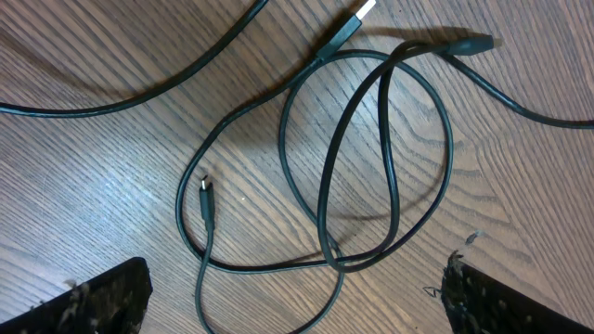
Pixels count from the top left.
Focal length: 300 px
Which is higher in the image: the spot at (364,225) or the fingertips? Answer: The spot at (364,225).
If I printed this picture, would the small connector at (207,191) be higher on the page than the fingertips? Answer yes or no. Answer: Yes.
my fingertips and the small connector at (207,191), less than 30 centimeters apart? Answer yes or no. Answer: Yes.
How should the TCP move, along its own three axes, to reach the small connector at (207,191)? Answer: 6.0 centimeters to the left / 3.0 centimeters down / 10.2 centimeters forward.
